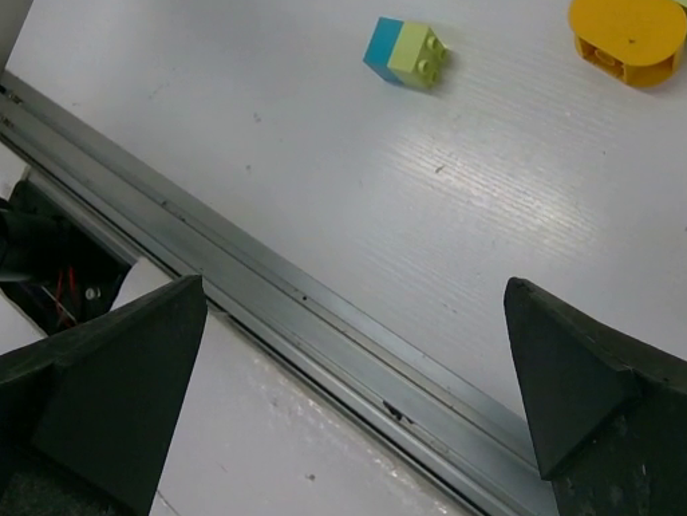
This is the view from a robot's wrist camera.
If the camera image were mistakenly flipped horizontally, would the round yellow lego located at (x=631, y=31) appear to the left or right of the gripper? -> left
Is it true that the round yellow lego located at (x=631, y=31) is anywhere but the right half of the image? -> no
